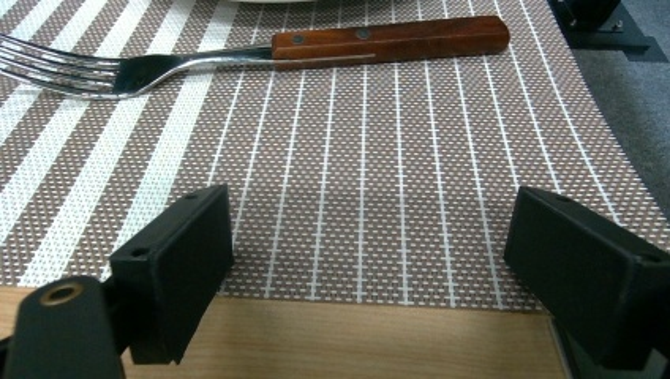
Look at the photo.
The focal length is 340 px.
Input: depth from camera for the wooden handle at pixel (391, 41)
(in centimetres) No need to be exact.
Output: 14 cm
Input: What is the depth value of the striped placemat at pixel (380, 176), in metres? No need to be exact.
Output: 0.12 m
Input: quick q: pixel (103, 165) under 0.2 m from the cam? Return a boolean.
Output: True
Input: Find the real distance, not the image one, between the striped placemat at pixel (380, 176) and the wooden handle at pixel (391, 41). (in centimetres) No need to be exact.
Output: 6 cm
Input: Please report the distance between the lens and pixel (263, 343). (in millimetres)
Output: 89 mm
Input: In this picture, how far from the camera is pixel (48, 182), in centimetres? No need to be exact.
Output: 12 cm
